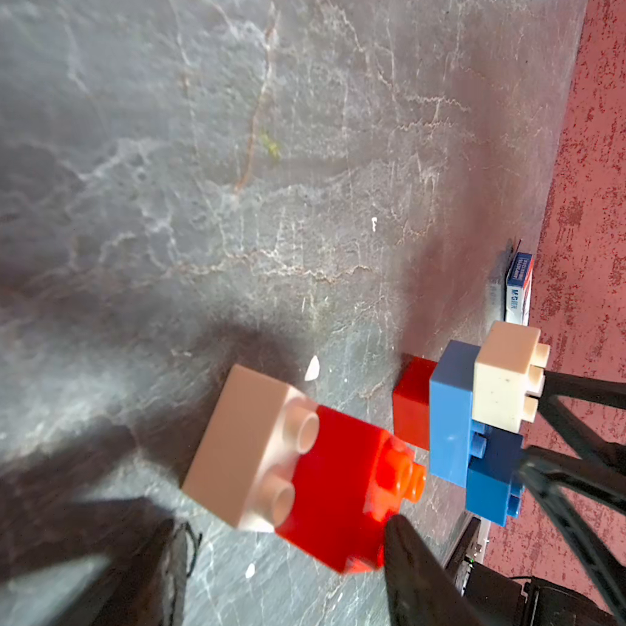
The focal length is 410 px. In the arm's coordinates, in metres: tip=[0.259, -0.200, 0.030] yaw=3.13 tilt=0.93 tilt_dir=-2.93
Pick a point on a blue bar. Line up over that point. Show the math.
Blue bar: pixel (449, 441)
Where the gripper would land: (283, 538)
Offset right in the image ≈ 0.130 m
Offset up in the image ≈ -0.044 m, after correcting for the viewing angle (in raw pixels, the point is above the landing spot)
Image right, in the arm's axes = (cos(yaw), sin(yaw)) = (cos(3.13), sin(3.13)) = (-1.000, 0.012)
Image up, in the arm's axes = (-sin(yaw), cos(yaw)) = (-0.012, -1.000)
Move = offset right × image right + offset up × image up = 0.130 × (-1.000, 0.012) + (-0.044) × (-0.012, -1.000) = (-0.129, 0.046) m
New position = tip + move = (0.259, -0.200) + (-0.129, 0.046) = (0.130, -0.154) m
Length of the move = √((-0.129)² + 0.046²) = 0.137 m
Lined up before moving (within 0.02 m)? 0.137 ≥ 0.02, so no
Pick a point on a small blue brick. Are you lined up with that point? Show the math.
Small blue brick: pixel (494, 487)
Where the gripper would land: (283, 538)
Offset right in the image ≈ 0.135 m
Offset up in the image ≈ -0.061 m, after correcting for the viewing angle (in raw pixels, the point is above the landing spot)
Image right, in the arm's axes = (cos(yaw), sin(yaw)) = (cos(3.13), sin(3.13)) = (-1.000, 0.012)
Image up, in the arm's axes = (-sin(yaw), cos(yaw)) = (-0.012, -1.000)
Move = offset right × image right + offset up × image up = 0.135 × (-1.000, 0.012) + (-0.061) × (-0.012, -1.000) = (-0.134, 0.063) m
New position = tip + move = (0.259, -0.200) + (-0.134, 0.063) = (0.125, -0.137) m
Length of the move = √((-0.134)² + 0.063²) = 0.148 m
Lined up (within 0.02 m)? 0.148 ≥ 0.02, so no
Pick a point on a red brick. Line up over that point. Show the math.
Red brick: pixel (415, 410)
Where the gripper would land: (283, 538)
Offset right in the image ≈ 0.128 m
Offset up in the image ≈ -0.033 m, after correcting for the viewing angle (in raw pixels, the point is above the landing spot)
Image right, in the arm's axes = (cos(yaw), sin(yaw)) = (cos(3.13), sin(3.13)) = (-1.000, 0.012)
Image up, in the arm's axes = (-sin(yaw), cos(yaw)) = (-0.012, -1.000)
Move = offset right × image right + offset up × image up = 0.128 × (-1.000, 0.012) + (-0.033) × (-0.012, -1.000) = (-0.128, 0.035) m
New position = tip + move = (0.259, -0.200) + (-0.128, 0.035) = (0.131, -0.165) m
Length of the move = √((-0.128)² + 0.035²) = 0.133 m
Lined up before moving (within 0.02 m)? 0.133 ≥ 0.02, so no
